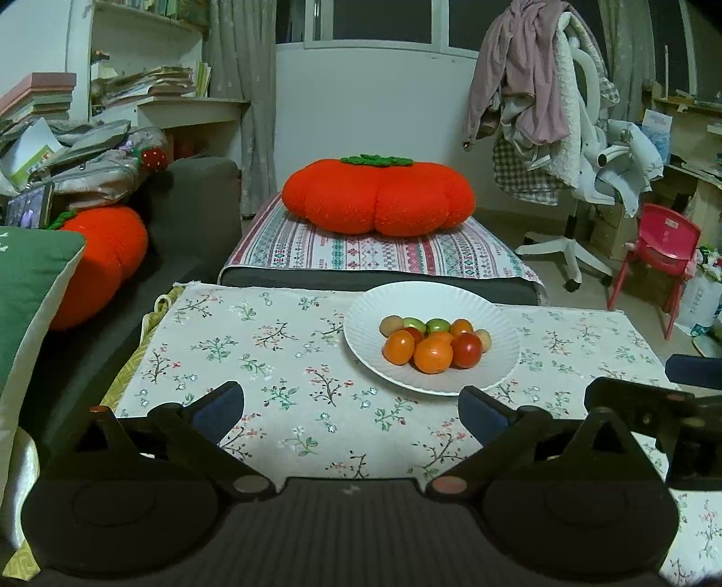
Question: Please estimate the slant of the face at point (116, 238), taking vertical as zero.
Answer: Approx. 43 deg.

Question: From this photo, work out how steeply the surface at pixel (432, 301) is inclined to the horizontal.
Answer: Approx. 31 deg.

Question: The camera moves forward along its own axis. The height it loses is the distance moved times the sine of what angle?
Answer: Approx. 31 deg.

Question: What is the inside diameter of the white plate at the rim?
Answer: Approx. 0.199 m.

